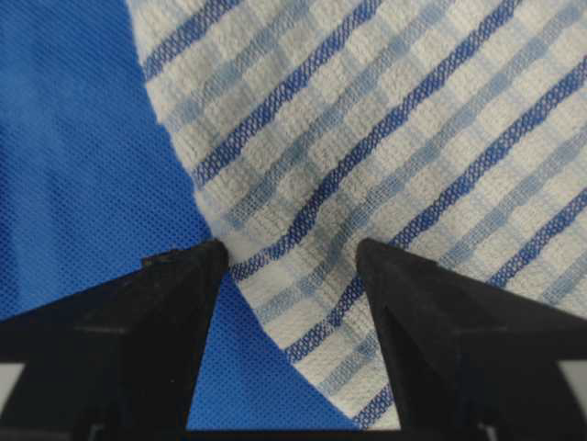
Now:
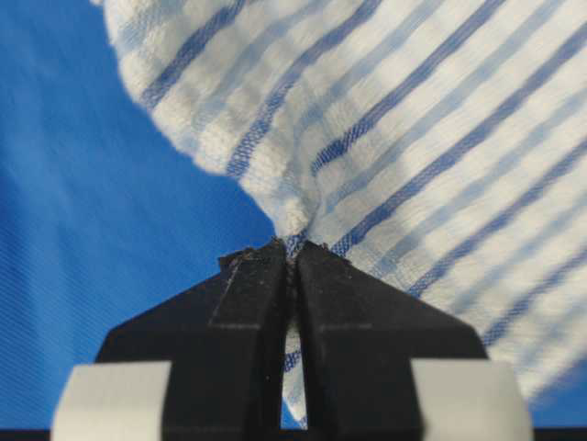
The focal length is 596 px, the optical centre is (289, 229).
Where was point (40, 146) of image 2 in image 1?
[32, 82]
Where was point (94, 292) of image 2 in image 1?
[86, 249]
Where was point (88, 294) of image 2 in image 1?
[78, 250]
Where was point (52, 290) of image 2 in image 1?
[39, 244]
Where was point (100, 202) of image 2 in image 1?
[96, 149]
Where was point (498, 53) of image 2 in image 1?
out of view
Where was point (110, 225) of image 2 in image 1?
[106, 175]
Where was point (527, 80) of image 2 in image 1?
out of view
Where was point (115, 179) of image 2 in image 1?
[113, 124]
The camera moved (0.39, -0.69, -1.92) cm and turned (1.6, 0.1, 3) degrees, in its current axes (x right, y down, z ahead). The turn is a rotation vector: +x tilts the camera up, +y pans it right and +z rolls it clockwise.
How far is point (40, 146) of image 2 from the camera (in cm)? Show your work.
Same point in image 1: (32, 82)
Lens distortion: small
Corrected for the turn = (32, 82) rotated by (-1.6, -0.1, -3) degrees = (25, 113)
Shift in y = 113 - 146 = -33 px
Pixels from centre = 113 - 229 = -116 px
Depth = (focal length * move down - pixels from centre * move ahead) / shift = (596 * (-0.69) - (-116) * (-1.92)) / (-33) = (-411.24 - 222.72) / (-33) = -633.96 / (-33) = 19.2 cm
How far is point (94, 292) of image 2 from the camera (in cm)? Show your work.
Same point in image 1: (86, 249)
Lens distortion: small
Corrected for the turn = (86, 249) rotated by (-1.6, -0.1, -3) degrees = (86, 276)
Shift in y = 276 - 292 = -16 px
Pixels from centre = 276 - 229 = 47 px
Depth = (focal length * move down - pixels from centre * move ahead) / shift = (596 * (-0.69) - 47 * (-1.92)) / (-16) = (-411.24 - (-90.24)) / (-16) = -321 / (-16) = 20.1 cm
